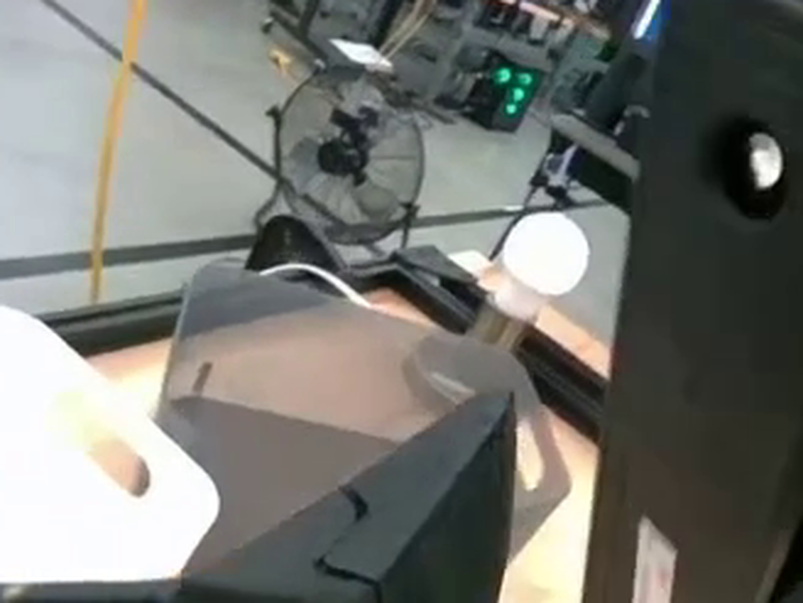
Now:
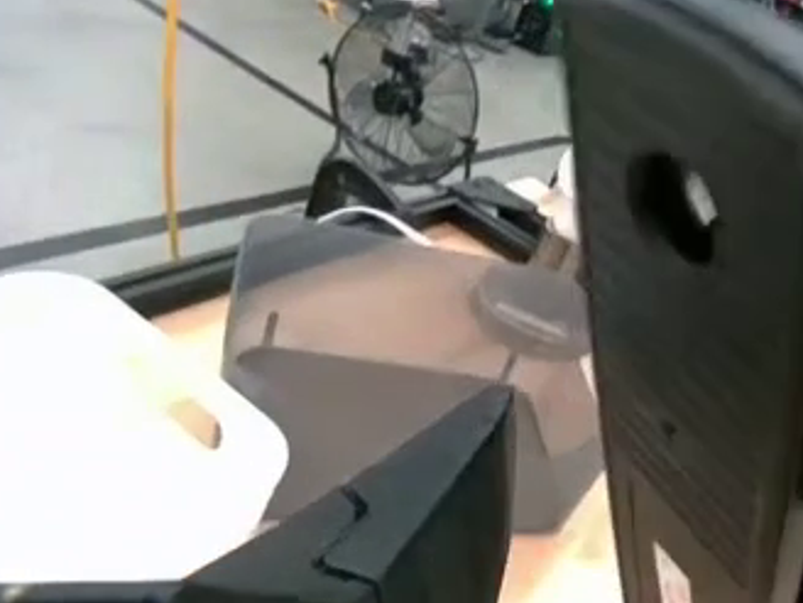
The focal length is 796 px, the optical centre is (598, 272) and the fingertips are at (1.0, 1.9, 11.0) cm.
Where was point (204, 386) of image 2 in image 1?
[137, 429]
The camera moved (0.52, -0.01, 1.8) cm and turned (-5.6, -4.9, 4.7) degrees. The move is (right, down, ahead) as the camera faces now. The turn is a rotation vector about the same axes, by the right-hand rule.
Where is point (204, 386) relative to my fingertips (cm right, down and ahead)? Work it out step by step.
Same point in image 1: (137, 429)
Lens distortion: small
Without the rotation = (137, 429) rotated by (5.6, 4.9, -4.7) degrees = (240, 377)
Disparity in x = 240 − 204 = 36 px
Pixels from centre = 240 − 598 = -358 px
Depth = (focal length × move right − pixels from centre × move ahead) ÷ disparity = (796 × 0.52 − (-358) × 1.8) ÷ 36 = (413.92 − (-644.4)) ÷ 36 = 1058.32 ÷ 36 = 29.4 cm
Right of the camera = (x − centre x) × depth ÷ focal length = (204 − 598) × 29.4 ÷ 796 = -14.6 cm
Down from the camera = (y − centre y) × depth ÷ focal length = (386 − 272) × 29.4 ÷ 796 = 4.2 cm
From the fingertips = (right, down, depth) − fingertips = (-14.6, 4.2, 29.4) − (1.0, 1.9, 11.0) = (-15.6, 2.3, 18.4) cm
Is that point where the fingertips would close? no
